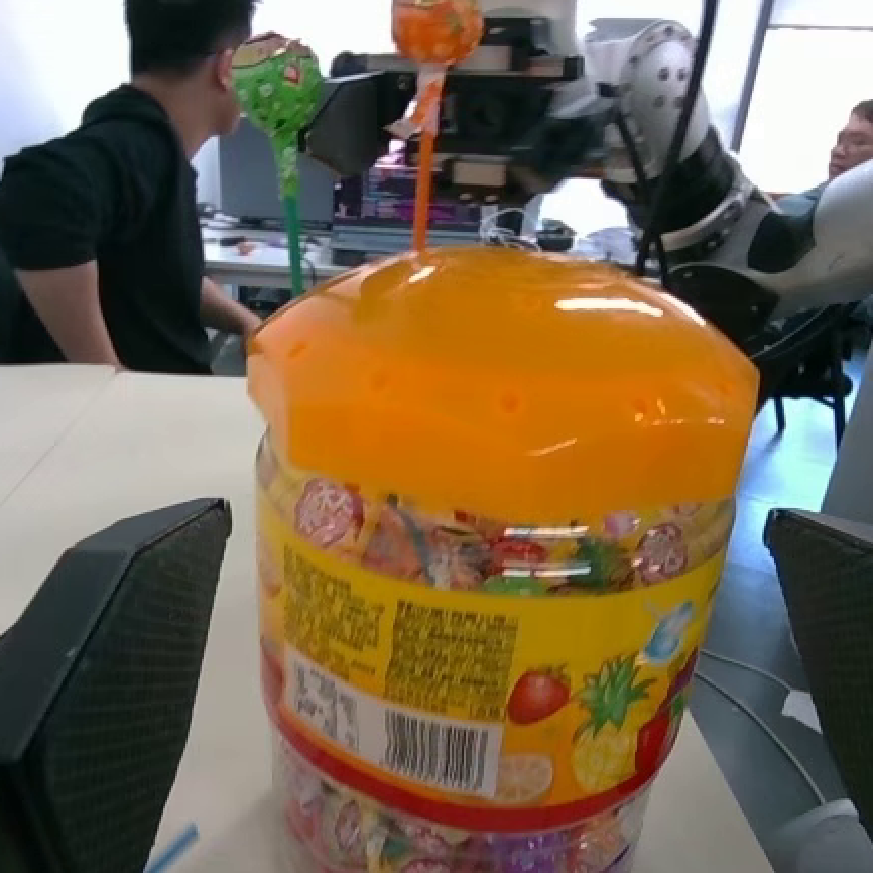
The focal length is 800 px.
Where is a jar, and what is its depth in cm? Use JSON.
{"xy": [503, 452], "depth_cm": 16.1}
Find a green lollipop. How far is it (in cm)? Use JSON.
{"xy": [277, 73], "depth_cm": 20.6}
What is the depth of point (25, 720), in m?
0.058
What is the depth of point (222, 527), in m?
0.103
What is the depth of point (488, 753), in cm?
19.4
